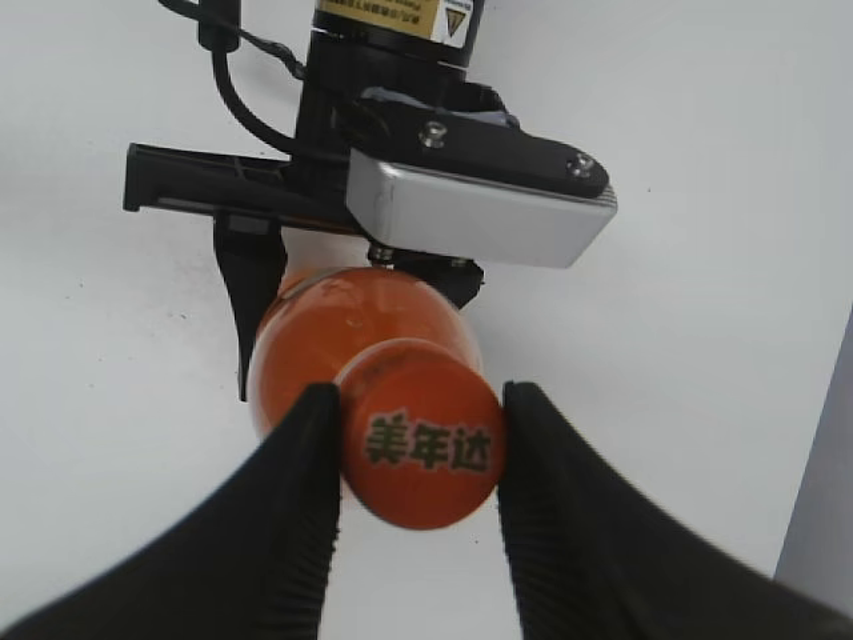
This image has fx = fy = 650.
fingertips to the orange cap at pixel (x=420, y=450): 1.7 centimeters
